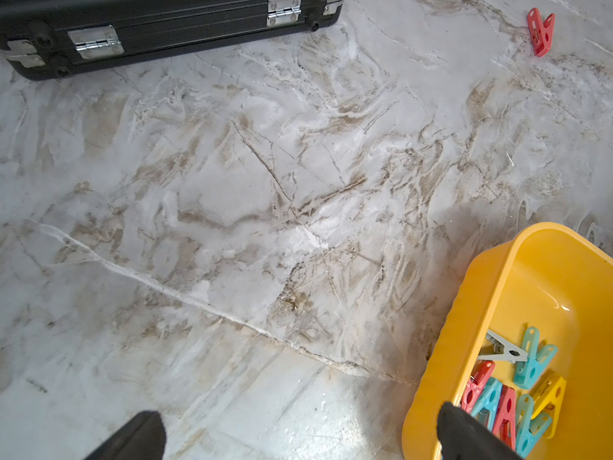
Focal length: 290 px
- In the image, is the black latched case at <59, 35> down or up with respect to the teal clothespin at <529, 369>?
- Up
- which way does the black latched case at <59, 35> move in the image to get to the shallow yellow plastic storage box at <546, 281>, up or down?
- Down
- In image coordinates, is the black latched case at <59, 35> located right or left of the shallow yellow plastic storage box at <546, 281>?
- Left
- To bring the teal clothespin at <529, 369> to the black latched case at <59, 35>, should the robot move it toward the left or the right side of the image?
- Left
